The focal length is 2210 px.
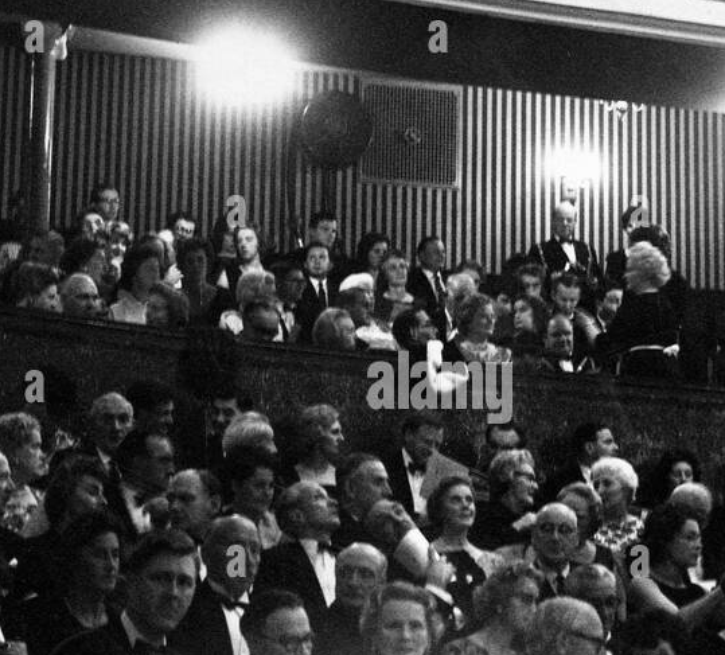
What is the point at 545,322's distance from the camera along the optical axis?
5145mm

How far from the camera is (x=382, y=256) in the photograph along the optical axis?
5304 millimetres

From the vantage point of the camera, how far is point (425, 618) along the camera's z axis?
4022 mm

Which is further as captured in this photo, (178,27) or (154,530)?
(178,27)

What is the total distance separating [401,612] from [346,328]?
95 cm

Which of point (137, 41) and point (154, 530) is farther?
point (137, 41)

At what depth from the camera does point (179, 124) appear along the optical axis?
6.31m

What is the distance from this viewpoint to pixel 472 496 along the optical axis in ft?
14.1

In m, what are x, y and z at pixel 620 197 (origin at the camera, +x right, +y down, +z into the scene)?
(0.79, -0.40, 6.76)

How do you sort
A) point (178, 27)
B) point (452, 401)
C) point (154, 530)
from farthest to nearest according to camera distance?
point (178, 27) → point (452, 401) → point (154, 530)

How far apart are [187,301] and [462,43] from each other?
5.70 ft

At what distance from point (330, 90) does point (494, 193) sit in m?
0.57

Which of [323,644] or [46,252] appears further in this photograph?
[46,252]

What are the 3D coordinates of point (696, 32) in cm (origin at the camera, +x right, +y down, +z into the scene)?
(95, -83, 630)

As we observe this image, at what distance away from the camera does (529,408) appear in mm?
4789

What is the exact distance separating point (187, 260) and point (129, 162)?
4.26 feet

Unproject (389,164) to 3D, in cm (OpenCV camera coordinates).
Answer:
(8, -46, 628)

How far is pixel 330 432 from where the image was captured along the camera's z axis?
14.0 ft

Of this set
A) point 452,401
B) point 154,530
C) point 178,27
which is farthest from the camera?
point 178,27

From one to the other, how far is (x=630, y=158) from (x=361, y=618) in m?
3.11

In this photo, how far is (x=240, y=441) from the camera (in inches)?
164

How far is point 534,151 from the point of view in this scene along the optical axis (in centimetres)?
660

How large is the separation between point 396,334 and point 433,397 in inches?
9.4
